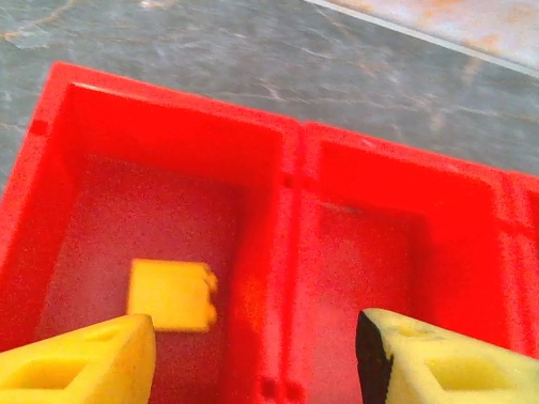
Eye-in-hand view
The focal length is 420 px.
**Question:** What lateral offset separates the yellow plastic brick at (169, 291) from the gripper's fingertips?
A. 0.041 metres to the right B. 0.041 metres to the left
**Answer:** B

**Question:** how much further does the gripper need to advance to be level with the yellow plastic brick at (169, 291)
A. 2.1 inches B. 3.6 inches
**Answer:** B

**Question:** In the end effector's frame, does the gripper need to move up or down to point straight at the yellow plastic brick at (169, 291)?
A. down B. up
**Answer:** A

